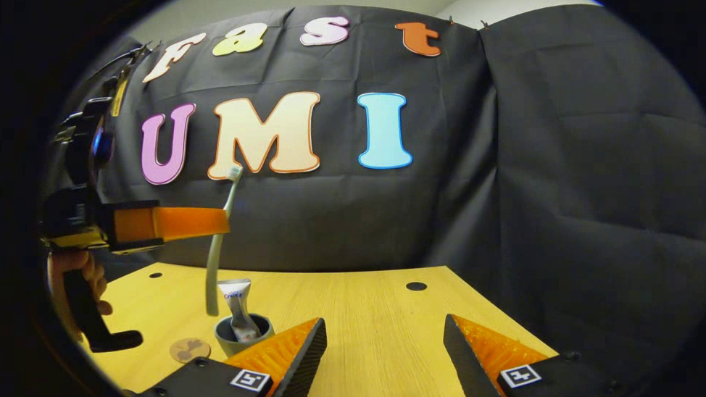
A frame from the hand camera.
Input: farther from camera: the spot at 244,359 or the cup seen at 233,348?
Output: the cup seen at 233,348
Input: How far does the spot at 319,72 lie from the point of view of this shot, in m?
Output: around 0.700 meters
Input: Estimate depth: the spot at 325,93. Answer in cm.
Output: around 70.4 centimeters
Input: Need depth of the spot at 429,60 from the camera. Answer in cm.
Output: around 71.4 centimeters
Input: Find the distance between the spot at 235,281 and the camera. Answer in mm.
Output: around 249 millimeters
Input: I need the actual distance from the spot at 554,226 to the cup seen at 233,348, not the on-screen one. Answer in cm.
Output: around 80.9 centimeters
